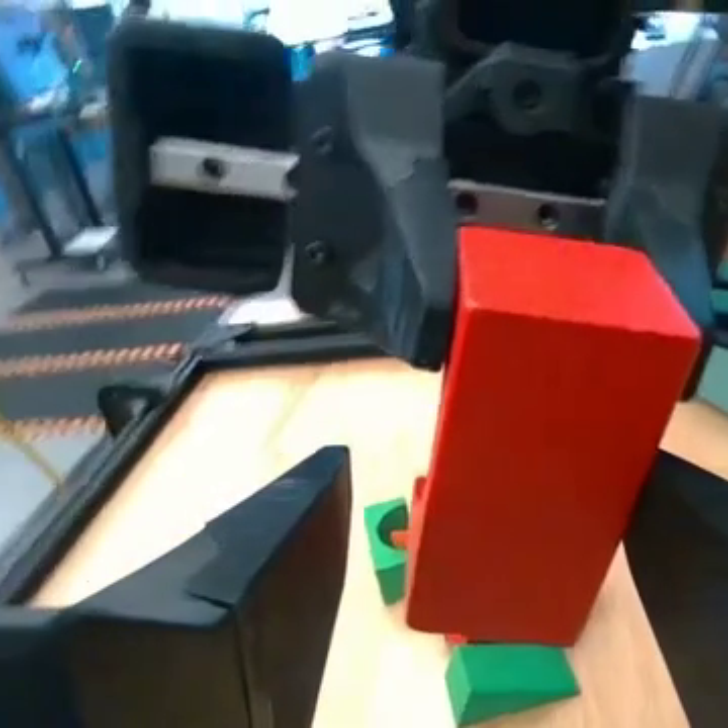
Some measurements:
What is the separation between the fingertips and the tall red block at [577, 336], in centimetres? 3.7
